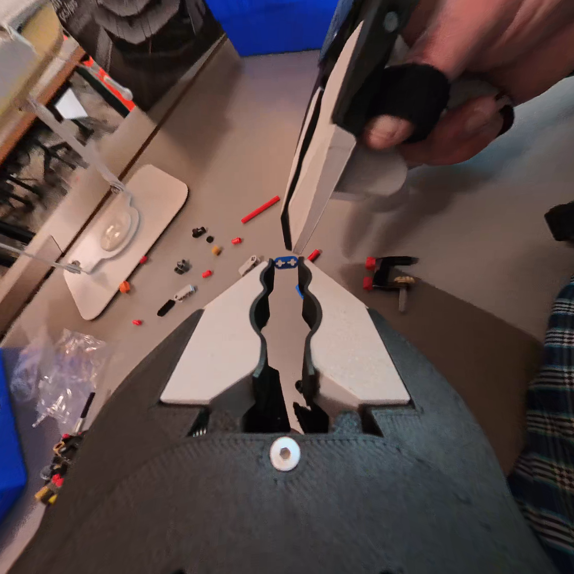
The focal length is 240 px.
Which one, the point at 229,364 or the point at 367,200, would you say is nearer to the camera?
the point at 229,364

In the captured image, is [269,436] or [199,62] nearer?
[269,436]

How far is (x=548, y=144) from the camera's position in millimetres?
165

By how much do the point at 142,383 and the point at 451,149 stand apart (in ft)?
0.617

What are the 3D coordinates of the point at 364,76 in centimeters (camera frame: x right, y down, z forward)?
(3.2, -8.6, 9.9)

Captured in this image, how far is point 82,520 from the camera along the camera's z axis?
43mm

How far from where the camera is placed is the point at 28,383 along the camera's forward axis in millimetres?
308

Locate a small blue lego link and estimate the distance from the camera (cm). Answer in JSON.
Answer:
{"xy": [286, 262], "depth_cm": 15.1}

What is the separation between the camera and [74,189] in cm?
50.6

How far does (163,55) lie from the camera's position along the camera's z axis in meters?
0.441

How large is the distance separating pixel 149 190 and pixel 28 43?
0.167m

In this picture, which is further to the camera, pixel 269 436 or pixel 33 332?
pixel 33 332

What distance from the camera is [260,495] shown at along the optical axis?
4.4 cm

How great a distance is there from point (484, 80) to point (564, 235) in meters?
0.094

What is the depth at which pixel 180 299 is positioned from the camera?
25.7 cm

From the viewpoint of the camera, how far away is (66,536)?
0.138 feet

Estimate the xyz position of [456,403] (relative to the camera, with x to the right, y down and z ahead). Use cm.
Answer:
(4.4, 3.0, 6.2)

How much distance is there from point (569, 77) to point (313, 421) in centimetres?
30.8
